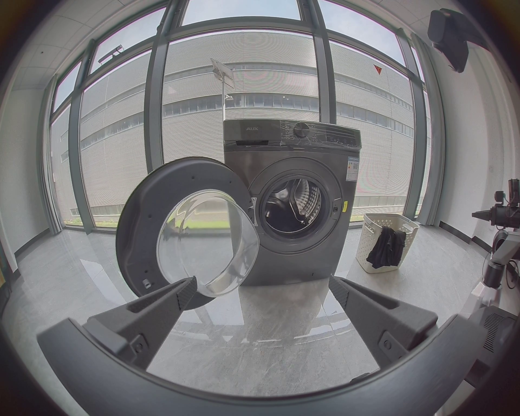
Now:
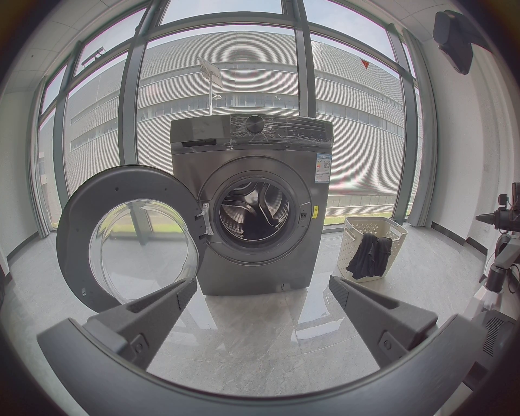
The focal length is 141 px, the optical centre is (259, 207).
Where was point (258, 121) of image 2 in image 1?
[304, 127]
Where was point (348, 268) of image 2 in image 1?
[367, 259]
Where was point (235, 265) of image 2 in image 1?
[273, 255]
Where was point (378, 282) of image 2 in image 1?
[393, 273]
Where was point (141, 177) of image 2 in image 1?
[213, 169]
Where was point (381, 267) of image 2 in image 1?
[397, 258]
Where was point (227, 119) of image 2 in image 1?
[277, 124]
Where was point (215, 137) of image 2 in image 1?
[267, 138]
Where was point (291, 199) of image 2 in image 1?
[326, 194]
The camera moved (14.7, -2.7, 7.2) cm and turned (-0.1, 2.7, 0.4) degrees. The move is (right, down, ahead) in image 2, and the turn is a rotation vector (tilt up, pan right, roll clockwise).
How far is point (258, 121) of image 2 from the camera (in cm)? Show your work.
Match in image 1: (304, 127)
Lens distortion: too large to triangulate
Estimated depth ≈ 41.5 cm
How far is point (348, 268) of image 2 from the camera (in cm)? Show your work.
Match in image 1: (367, 259)
Lens distortion: too large to triangulate
Estimated depth ≈ 68.7 cm
